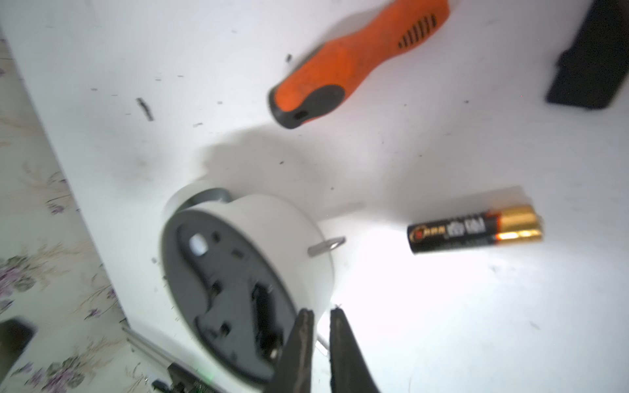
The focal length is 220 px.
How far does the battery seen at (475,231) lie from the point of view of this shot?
From where the picture was taken, the battery seen at (475,231) is about 3.7 in away.

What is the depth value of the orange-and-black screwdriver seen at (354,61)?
The z-distance from the camera to the orange-and-black screwdriver seen at (354,61) is 3.5 in.

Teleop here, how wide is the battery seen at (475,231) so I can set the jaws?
The real-world width of the battery seen at (475,231) is close to 0.5 in.

